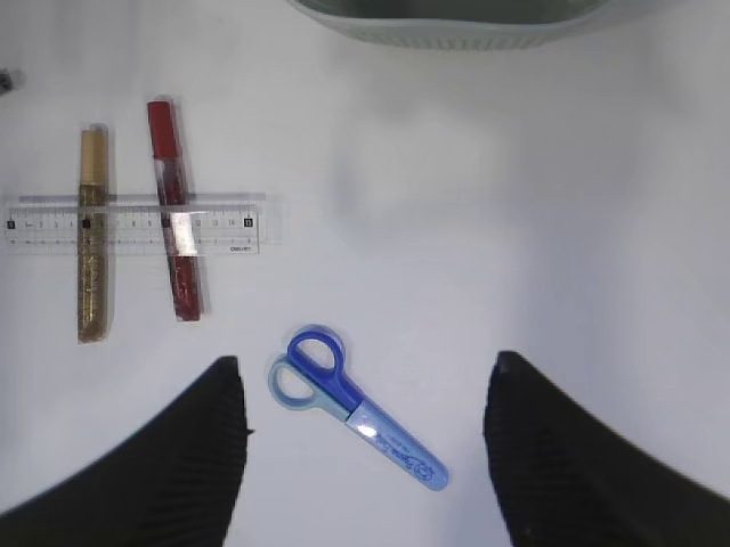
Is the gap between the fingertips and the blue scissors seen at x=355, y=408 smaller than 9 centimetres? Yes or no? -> No
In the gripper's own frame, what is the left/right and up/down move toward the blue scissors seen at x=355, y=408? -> Left by 0.1 centimetres and down by 14.8 centimetres
